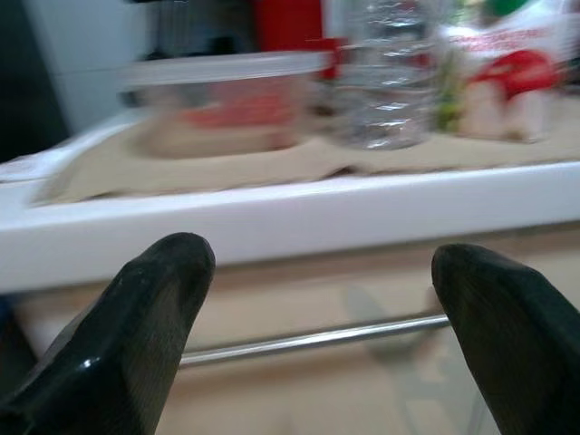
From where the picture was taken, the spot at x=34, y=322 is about 21 cm away.
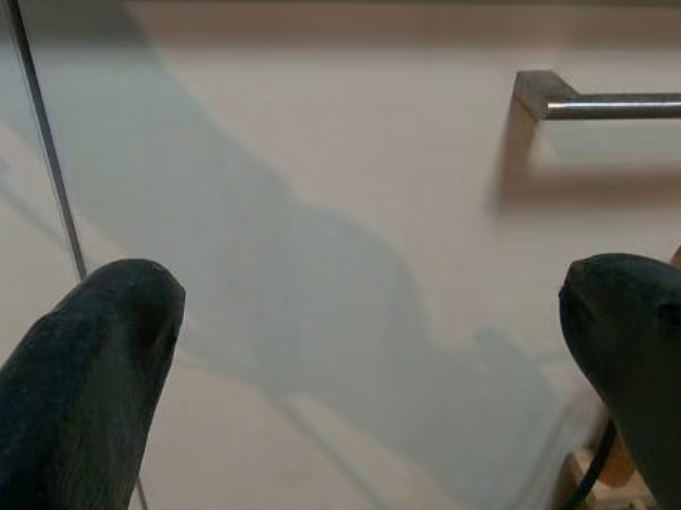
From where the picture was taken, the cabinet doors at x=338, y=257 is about 29 cm away.
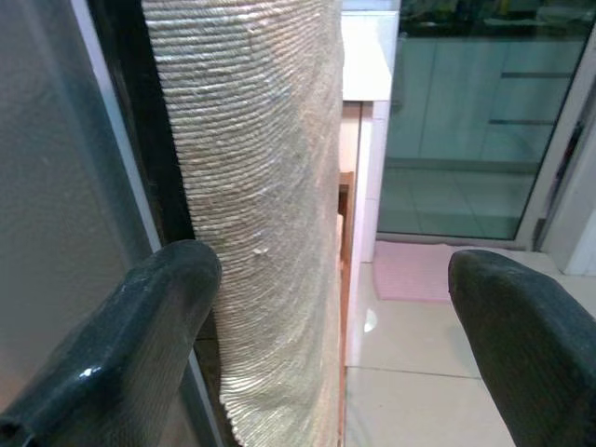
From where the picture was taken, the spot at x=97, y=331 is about 6 cm away.
